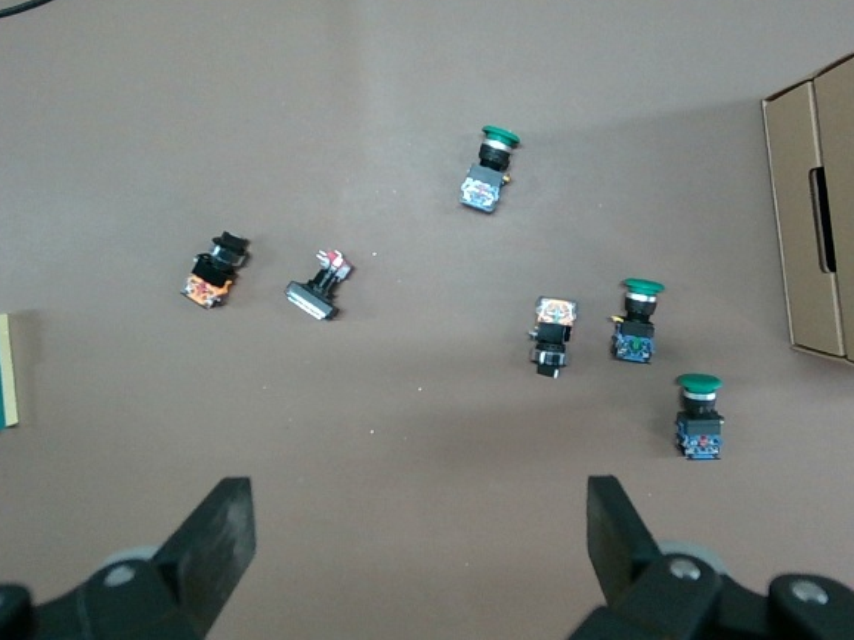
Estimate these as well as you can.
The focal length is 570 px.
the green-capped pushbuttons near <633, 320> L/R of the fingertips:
Right.
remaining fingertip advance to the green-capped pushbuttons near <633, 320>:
38.9 centimeters.
